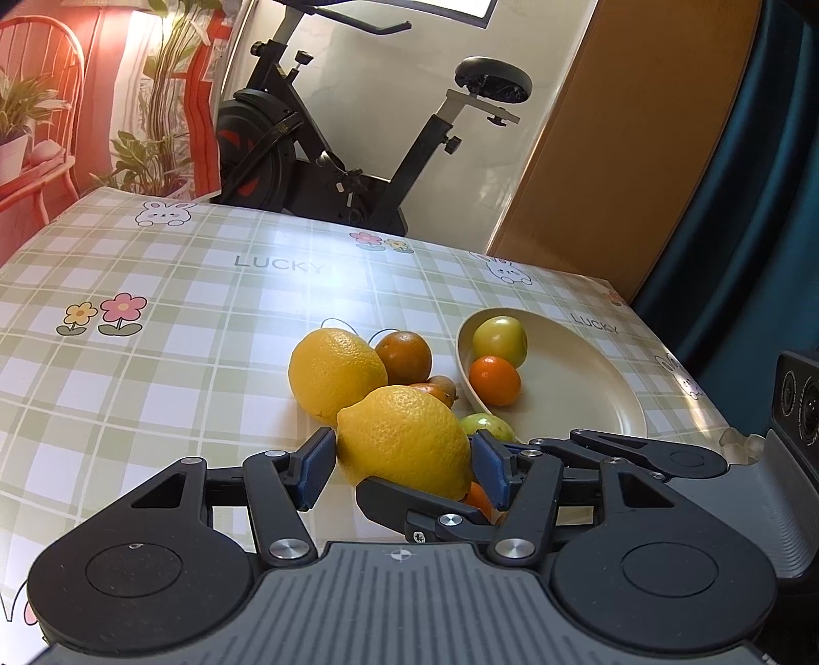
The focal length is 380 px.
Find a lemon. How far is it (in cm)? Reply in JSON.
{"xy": [333, 370], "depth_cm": 20.8}
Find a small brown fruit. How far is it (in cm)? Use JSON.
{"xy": [405, 354], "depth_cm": 25.4}
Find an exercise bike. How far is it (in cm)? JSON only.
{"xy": [260, 126], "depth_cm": 95.7}
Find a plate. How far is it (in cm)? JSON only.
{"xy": [573, 389], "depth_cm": 33.7}
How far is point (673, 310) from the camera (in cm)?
59.8
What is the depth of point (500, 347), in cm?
29.5
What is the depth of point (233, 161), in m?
1.051
